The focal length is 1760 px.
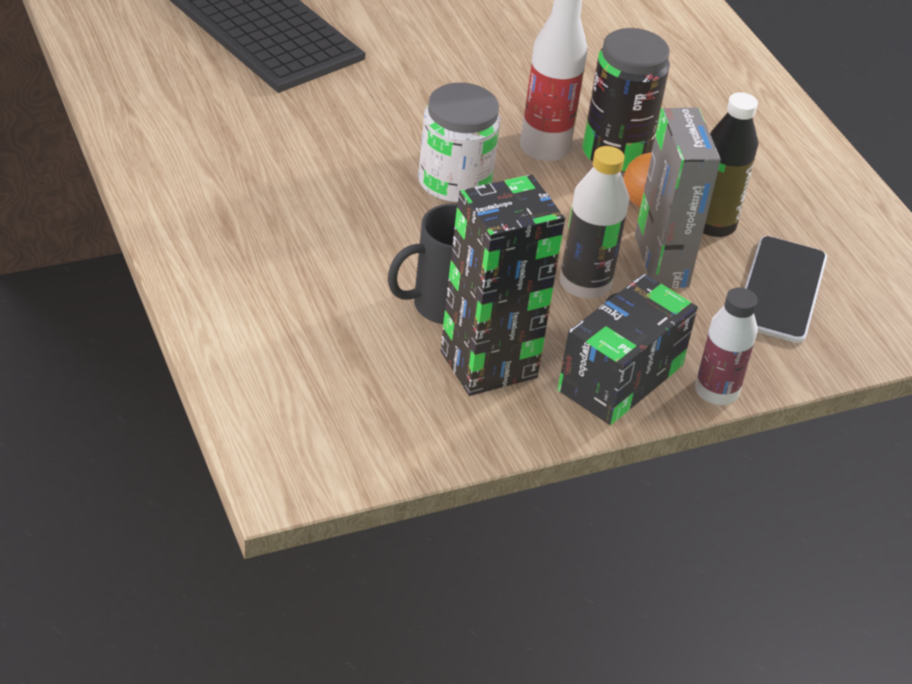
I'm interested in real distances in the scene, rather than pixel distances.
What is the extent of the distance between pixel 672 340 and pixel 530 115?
39.1 centimetres

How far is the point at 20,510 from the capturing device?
281.1cm

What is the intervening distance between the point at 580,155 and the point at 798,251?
11.08 inches

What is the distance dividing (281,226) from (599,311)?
1.274 feet

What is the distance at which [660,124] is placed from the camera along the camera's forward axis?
1.842 metres

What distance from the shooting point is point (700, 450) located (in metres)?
3.045

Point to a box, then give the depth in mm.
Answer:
[501,283], 1654 mm

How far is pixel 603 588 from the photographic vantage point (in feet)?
9.197

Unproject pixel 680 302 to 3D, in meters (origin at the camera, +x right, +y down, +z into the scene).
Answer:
(0.223, -0.040, 1.753)

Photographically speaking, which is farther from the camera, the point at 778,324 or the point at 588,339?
the point at 778,324

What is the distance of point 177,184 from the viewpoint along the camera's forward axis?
1.947 meters

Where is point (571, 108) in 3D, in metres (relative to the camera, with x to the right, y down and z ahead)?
(0.130, -0.265, 1.996)

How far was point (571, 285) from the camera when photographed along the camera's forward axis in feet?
6.125

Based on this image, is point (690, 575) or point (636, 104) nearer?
point (636, 104)

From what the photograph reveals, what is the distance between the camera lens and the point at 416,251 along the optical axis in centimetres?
176.8

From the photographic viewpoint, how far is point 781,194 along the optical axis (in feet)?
6.672

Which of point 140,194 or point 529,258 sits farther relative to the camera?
point 140,194

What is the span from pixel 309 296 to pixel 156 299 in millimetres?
158
